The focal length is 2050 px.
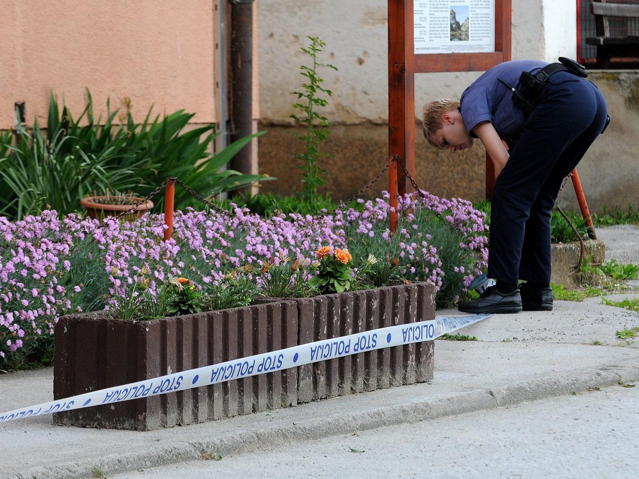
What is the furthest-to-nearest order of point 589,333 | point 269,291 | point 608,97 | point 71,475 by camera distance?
point 608,97 > point 589,333 > point 269,291 > point 71,475

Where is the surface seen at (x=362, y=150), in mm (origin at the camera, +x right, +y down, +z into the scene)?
(433, -897, 20765)

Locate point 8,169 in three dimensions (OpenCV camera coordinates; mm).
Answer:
(-1979, -446, 13083)

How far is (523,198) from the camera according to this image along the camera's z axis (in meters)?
11.3

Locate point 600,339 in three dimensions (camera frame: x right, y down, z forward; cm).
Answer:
(147, 53, 1075)

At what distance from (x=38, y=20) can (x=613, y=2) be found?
12.3 metres

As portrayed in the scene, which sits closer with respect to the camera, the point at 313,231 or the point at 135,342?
the point at 135,342

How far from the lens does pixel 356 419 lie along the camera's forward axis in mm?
7976

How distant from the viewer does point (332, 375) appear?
8.55 metres

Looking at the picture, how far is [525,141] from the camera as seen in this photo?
11.1 m

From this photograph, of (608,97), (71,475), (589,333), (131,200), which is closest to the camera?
(71,475)

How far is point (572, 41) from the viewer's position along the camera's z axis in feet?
69.4

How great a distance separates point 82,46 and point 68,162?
7.58 feet

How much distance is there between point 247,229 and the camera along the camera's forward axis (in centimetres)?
1222

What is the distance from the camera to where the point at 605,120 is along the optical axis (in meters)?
11.4

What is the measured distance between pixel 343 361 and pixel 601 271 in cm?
631

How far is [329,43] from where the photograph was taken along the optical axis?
20578mm

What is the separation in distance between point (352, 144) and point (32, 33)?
644 centimetres

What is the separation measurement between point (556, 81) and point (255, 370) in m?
3.68

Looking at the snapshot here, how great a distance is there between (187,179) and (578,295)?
9.89 feet

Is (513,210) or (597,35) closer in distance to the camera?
(513,210)

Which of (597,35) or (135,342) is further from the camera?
(597,35)

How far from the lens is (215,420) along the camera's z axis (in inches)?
308
